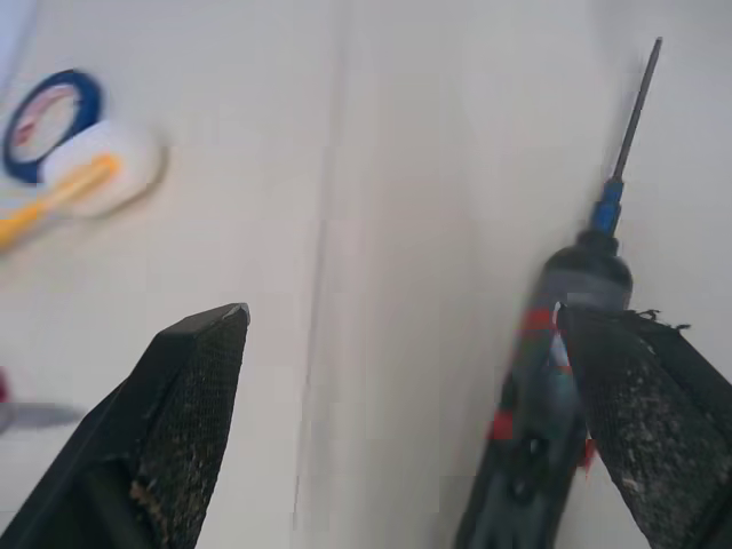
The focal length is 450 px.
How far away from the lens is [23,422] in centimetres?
29.7

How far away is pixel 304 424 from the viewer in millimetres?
220

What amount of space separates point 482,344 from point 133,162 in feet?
0.847

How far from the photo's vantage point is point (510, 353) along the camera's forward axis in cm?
19.0

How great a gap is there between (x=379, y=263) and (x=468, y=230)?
0.156 feet

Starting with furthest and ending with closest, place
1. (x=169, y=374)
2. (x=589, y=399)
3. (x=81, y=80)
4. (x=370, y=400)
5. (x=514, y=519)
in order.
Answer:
(x=81, y=80)
(x=370, y=400)
(x=514, y=519)
(x=589, y=399)
(x=169, y=374)

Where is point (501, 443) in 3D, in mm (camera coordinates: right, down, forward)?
(50, 62, 166)

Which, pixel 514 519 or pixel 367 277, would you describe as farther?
pixel 367 277

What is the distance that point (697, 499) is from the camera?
6.1 centimetres

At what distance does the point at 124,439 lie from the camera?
5.8 cm

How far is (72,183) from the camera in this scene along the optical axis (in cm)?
30.5

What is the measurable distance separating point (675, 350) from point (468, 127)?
187 millimetres

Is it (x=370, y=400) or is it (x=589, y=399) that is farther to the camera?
(x=370, y=400)

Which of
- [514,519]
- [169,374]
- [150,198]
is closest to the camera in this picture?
[169,374]

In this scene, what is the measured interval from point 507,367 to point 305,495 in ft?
0.358

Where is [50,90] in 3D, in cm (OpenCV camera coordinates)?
(-29.7, -17.5, 41.9)

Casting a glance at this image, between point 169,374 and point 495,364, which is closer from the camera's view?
point 169,374

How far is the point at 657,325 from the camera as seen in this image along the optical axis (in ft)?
0.244

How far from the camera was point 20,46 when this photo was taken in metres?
0.479

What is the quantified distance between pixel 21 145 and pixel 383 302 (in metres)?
0.401

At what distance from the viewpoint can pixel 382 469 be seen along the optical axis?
0.648ft

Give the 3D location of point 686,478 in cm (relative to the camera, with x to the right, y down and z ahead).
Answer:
(4.5, 2.8, 6.2)

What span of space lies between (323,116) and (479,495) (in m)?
0.223
